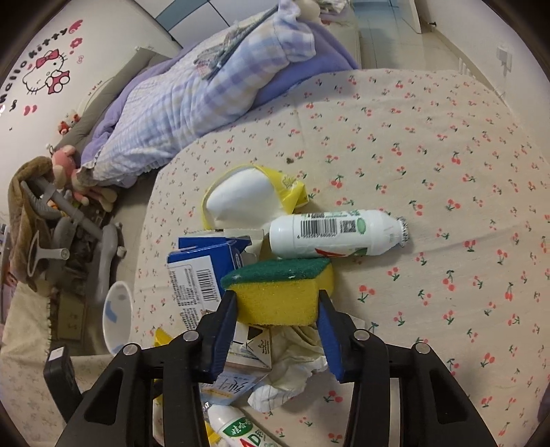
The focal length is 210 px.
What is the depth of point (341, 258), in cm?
19.1
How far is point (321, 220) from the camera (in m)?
0.174
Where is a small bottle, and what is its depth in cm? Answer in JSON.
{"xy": [356, 231], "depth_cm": 15.9}
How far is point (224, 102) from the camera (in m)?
0.307
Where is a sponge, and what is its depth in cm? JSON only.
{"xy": [277, 292], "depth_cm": 11.8}
